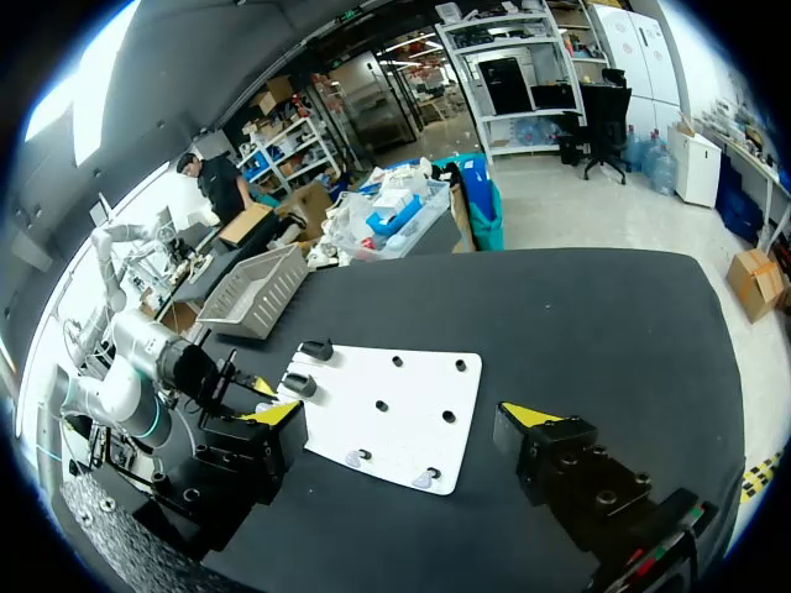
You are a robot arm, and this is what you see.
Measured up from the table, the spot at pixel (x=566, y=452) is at 18.1 centimetres.
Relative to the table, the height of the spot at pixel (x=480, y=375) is 0.0 centimetres.
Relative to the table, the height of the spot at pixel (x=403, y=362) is 1.6 centimetres.
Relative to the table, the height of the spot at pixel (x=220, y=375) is 10.6 centimetres.
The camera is 26.8 centimetres above the table.
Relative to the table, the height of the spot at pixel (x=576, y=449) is 17.9 centimetres.
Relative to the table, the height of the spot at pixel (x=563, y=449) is 18.2 centimetres.
